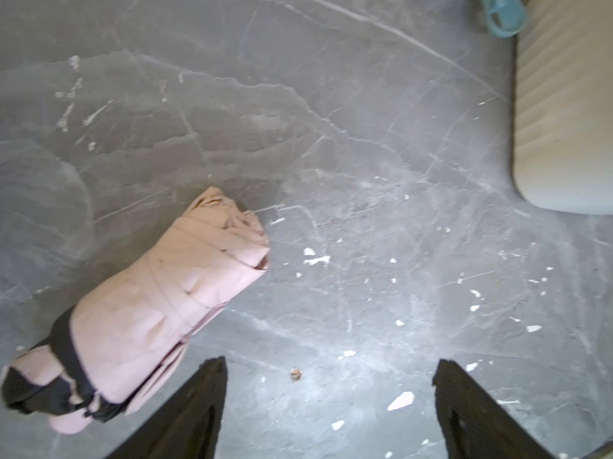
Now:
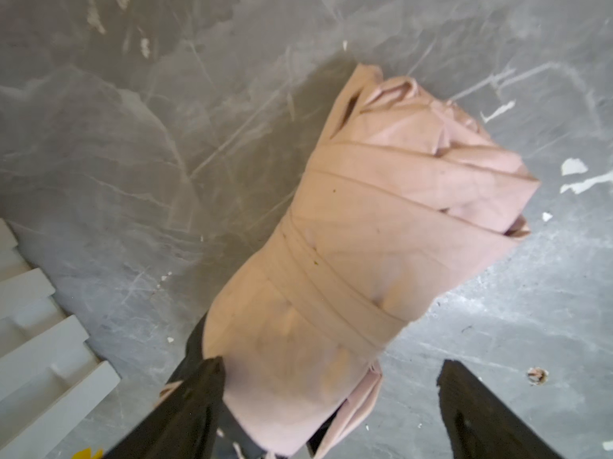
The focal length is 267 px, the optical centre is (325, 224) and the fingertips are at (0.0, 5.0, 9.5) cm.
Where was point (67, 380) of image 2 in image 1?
out of view
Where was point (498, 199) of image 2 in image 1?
[247, 249]
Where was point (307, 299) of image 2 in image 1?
[150, 286]
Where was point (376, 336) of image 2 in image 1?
[182, 310]
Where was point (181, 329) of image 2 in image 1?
[35, 337]
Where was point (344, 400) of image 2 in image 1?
[161, 359]
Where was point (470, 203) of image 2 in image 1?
[235, 249]
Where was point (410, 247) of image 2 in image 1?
[206, 264]
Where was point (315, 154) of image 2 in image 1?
[177, 220]
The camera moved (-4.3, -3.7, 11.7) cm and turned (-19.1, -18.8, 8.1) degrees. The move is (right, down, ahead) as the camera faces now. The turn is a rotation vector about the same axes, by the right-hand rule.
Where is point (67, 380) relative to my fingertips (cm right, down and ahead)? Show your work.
In image 1: out of view, so can't triangulate
Estimated depth ≈ 16.4 cm
Right of the camera ≈ -15.9 cm
Down from the camera ≈ 9.0 cm
From the fingertips = (right, down, depth) - fingertips = (-15.9, 9.0, 16.4) - (0.0, 5.0, 9.5) = (-15.9, 4.0, 6.9) cm
Is that point where the fingertips would close? no
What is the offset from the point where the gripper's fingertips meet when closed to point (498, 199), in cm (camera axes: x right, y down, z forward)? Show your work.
In image 1: (247, 249)
Lens distortion: small
Corrected for the turn = (247, 249) rotated by (19.1, 18.8, -8.1) degrees = (334, 163)
Disparity in x = 334 - 498 = -164 px
Pixels from centre = 334 - 325 = 9 px
Depth = (focal length * move right - pixels from centre * move ahead) / disparity = (267 * (-4.3) - 9 * 11.7) / (-164) = (-1148.1 - 105.3) / (-164) = -1253.4 / (-164) = 7.6 cm
Right of the camera = (x - centre x) * depth / focal length = (498 - 325) * 7.6 / 267 = 4.9 cm
Down from the camera = (y - centre y) * depth / focal length = (199 - 224) * 7.6 / 267 = -0.7 cm
From the fingertips = (right, down, depth) - fingertips = (4.9, -0.7, 7.6) - (0.0, 5.0, 9.5) = (4.9, -5.7, -1.9) cm
Is that point where the fingertips would close? no
